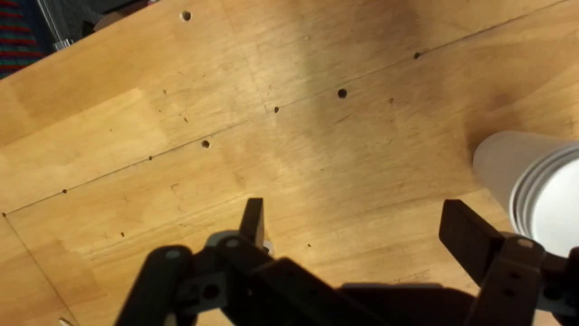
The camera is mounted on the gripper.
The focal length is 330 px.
(1) Which object lies further away from the lens, the point at 43,137 or the point at 376,103? Tell me briefly.
Solution: The point at 43,137 is farther.
(2) Tell me: the point at 538,289 or the point at 202,198, which is nearer the camera? Tell me briefly.
Solution: Pretty sure it's the point at 538,289.
(3) How far away from the viewer does the point at 505,247 sit? Tell me briefly.
Solution: The camera is 11.4 cm from the point at 505,247.
(4) Would the point at 506,303 be more than 4 cm from the camera in this shot? True or false?
Solution: true
